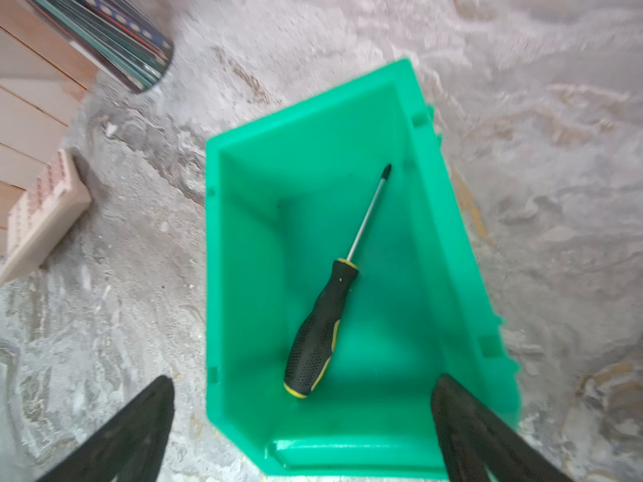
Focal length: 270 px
Is the point at [369, 166] less than 40 cm away from where the picture was taken?
Answer: Yes
How far does the bin at [243, 271] lie from the point of view of this shot (cm)? Digits only.
Answer: 16.0
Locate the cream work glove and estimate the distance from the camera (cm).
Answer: No cream work glove in view
Give me the range from the camera to the point at [3, 309]. In cm, please. Digits only.
Answer: 32.1
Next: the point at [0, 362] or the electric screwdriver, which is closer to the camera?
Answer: Not visible
